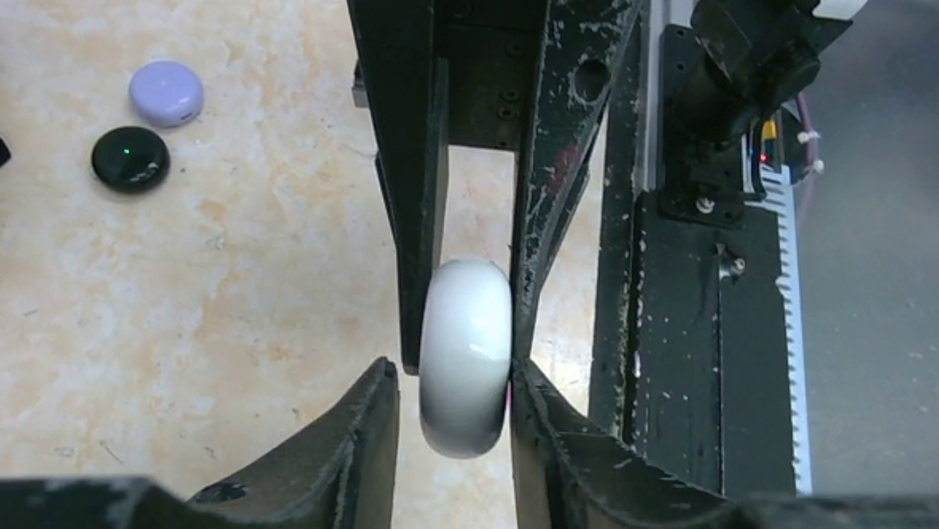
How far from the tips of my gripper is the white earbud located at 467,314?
1.7 cm
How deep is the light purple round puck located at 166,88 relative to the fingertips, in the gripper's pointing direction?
30.6 cm
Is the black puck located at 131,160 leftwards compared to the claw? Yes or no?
yes
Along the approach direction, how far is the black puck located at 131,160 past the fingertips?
24.8 cm
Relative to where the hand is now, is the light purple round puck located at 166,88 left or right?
left
